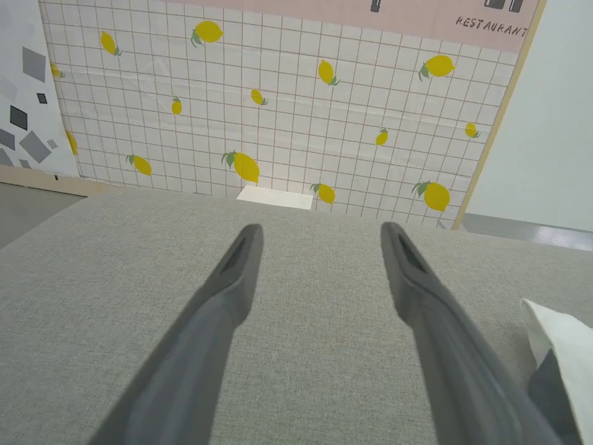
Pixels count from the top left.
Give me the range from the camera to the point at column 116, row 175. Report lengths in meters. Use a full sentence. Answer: From where the picture was taken, the point at column 116, row 175 is about 1.026 m away.
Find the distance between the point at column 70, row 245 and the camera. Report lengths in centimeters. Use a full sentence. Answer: The depth of the point at column 70, row 245 is 34.0 cm.
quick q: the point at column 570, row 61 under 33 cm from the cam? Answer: no
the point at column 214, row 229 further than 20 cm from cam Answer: yes
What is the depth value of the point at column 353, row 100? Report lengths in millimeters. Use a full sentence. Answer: From where the picture was taken, the point at column 353, row 100 is about 804 mm away.
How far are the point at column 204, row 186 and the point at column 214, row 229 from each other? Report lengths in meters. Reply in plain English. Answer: Straight-line distance, the point at column 204, row 186 to the point at column 214, row 229: 0.659 m.
